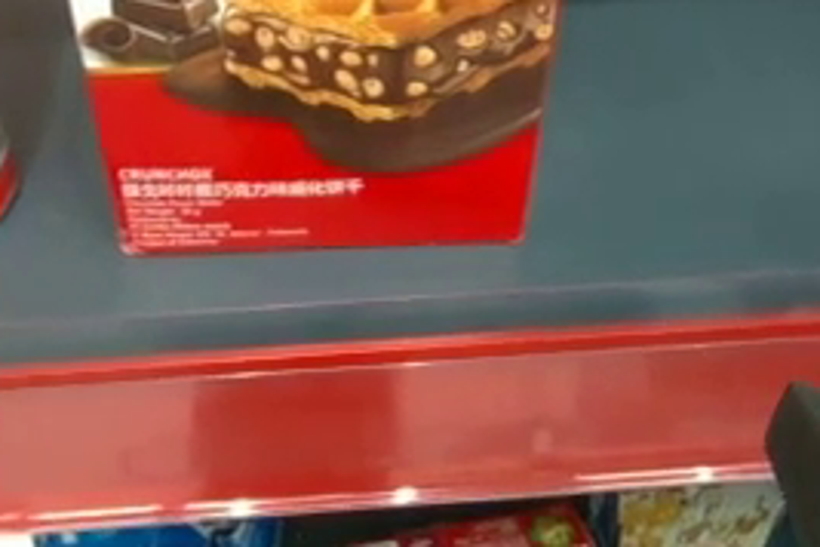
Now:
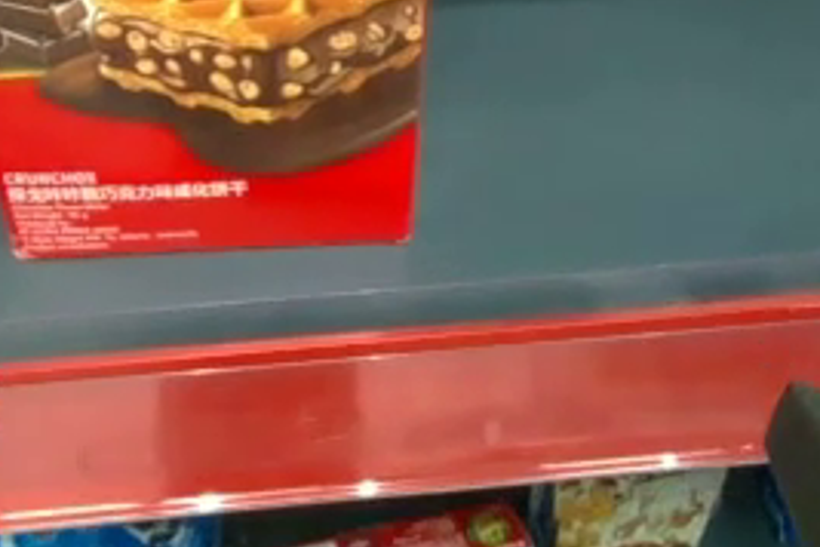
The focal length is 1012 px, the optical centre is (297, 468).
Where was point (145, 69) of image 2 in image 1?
[271, 65]
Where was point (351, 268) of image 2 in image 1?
[463, 269]
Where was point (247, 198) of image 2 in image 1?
[361, 196]
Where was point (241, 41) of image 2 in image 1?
[369, 39]
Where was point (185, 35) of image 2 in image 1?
[314, 32]
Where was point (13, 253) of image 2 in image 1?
[121, 248]
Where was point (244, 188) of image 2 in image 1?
[359, 186]
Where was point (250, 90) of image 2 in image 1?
[374, 88]
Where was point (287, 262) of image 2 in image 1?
[397, 262]
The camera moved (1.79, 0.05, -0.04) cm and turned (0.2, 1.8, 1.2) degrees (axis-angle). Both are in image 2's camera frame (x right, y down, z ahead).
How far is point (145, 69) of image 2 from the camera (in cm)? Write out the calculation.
In image 1: (271, 65)
Lens distortion: small
Without the rotation = (271, 65) rotated by (-0.2, -1.8, -1.2) degrees = (231, 69)
Parallax in x = 231 - 145 = 86 px
Pixels from centre = 231 - 297 = -66 px
Depth = (focal length × move right - pixels from centre × move ahead) / parallax = (1012 × 1.79 - (-66) × (-0.04)) / 86 = (1811.48 - 2.64) / 86 = 1808.84 / 86 = 21.0 cm
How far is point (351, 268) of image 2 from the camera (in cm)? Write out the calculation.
In image 1: (463, 269)
Lens distortion: small
Without the rotation = (463, 269) rotated by (-0.2, -1.8, -1.2) degrees = (426, 270)
Parallax in x = 426 - 351 = 75 px
Pixels from centre = 426 - 297 = 129 px
Depth = (focal length × move right - pixels from centre × move ahead) / parallax = (1012 × 1.79 - 129 × (-0.04)) / 75 = (1811.48 - (-5.16)) / 75 = 1816.64 / 75 = 24.2 cm
